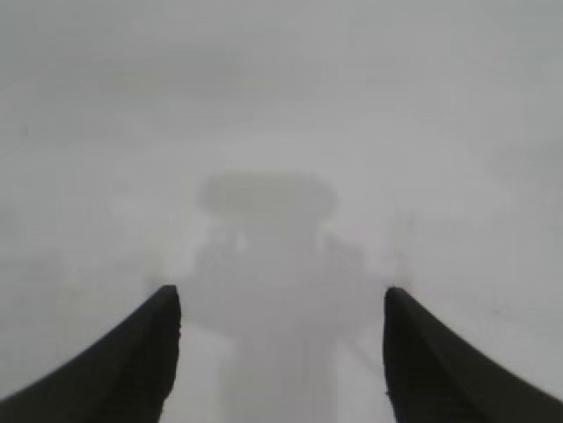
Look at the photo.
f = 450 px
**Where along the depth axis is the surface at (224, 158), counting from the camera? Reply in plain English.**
The distance from the camera to the surface at (224, 158) is 290 mm.

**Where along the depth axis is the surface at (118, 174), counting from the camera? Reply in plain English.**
The distance from the camera to the surface at (118, 174) is 287 mm.

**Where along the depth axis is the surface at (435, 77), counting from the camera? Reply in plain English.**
The distance from the camera to the surface at (435, 77) is 300 mm.

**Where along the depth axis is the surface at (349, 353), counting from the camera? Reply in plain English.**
The distance from the camera to the surface at (349, 353) is 287 mm.

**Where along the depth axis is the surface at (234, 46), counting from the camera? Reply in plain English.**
The distance from the camera to the surface at (234, 46) is 298 mm.

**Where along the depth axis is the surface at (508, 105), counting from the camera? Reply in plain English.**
The distance from the camera to the surface at (508, 105) is 300 mm.

